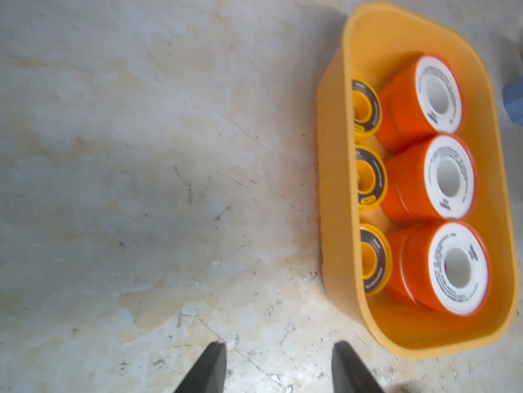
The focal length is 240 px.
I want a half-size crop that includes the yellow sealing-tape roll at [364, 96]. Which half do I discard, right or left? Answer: left
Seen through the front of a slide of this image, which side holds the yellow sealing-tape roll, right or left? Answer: right
